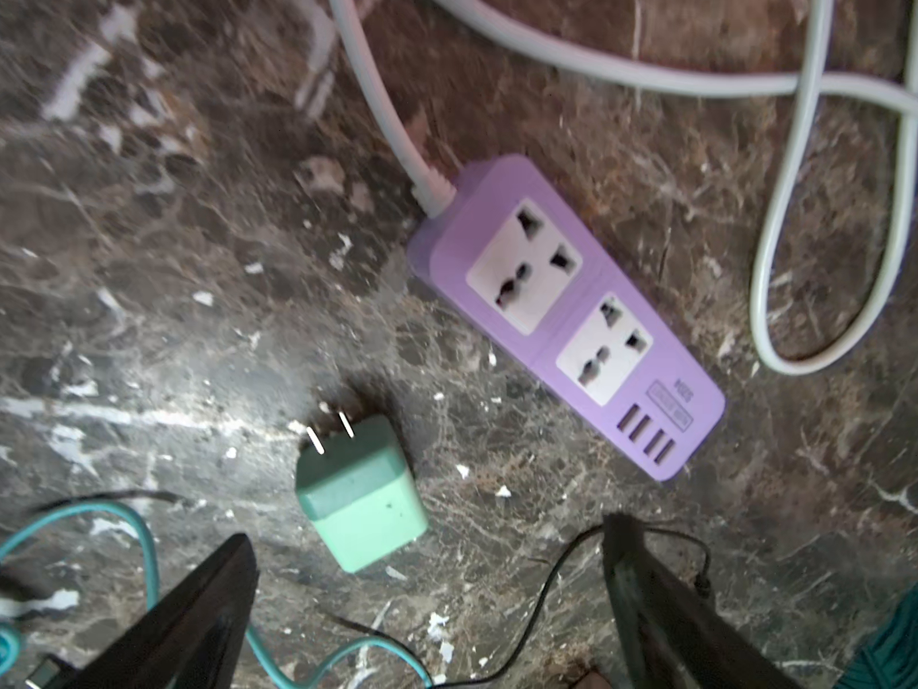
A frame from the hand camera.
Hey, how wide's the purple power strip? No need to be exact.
0.05 m
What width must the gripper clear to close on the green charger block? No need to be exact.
0.04 m
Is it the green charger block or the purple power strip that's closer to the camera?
the green charger block
